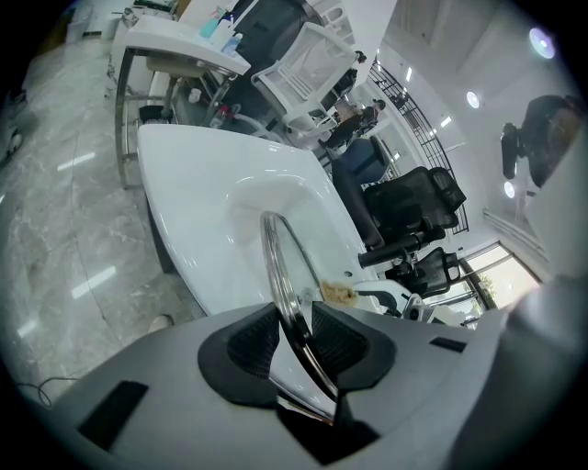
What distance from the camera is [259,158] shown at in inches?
8.01

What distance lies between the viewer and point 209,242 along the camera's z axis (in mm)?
108

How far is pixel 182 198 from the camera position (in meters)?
0.099

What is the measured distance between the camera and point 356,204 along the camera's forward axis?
608 mm

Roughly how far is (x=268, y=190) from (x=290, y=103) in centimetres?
76.9

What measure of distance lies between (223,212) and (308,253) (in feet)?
0.806

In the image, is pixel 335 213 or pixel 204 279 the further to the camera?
pixel 335 213

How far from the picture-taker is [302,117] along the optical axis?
70.4cm

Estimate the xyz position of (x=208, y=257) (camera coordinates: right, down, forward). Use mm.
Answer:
(-72, 21, 103)

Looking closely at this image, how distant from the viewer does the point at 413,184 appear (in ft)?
2.601

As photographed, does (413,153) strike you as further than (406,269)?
Yes

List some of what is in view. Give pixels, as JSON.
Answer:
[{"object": "round clear glass pot lid", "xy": [276, 262]}]

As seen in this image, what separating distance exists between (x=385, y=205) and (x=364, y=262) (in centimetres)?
79.4

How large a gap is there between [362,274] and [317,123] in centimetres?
104.3

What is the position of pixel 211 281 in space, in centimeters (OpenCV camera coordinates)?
(-6.6, 3.9, 9.8)

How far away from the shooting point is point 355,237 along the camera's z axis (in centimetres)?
36.9

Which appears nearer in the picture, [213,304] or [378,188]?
[213,304]

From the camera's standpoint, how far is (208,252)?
0.104m
